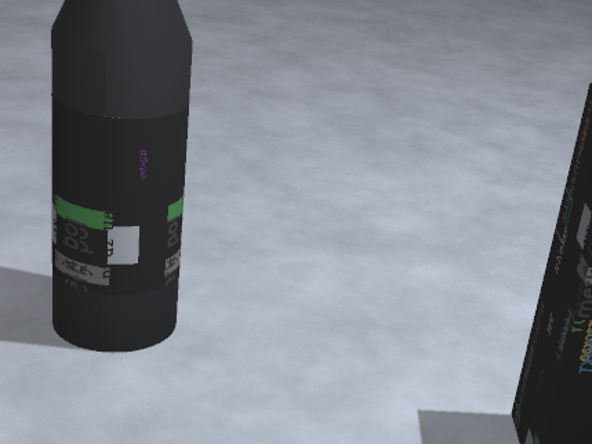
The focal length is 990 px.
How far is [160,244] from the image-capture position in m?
0.602

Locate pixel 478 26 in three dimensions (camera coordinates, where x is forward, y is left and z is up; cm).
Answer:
(158.0, -29.1, 31.3)

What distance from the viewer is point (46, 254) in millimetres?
726

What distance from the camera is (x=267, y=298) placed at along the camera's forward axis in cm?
69.9

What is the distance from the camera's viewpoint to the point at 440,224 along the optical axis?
84.9 centimetres

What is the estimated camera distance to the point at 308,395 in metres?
0.595

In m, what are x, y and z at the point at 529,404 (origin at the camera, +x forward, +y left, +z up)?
(0.555, -0.133, -0.105)

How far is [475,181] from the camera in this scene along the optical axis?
951 millimetres

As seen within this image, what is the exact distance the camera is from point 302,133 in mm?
1021

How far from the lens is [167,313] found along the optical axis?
63.1 centimetres

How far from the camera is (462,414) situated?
1.938ft

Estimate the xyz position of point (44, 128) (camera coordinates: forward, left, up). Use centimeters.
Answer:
(95.0, 22.9, 8.5)
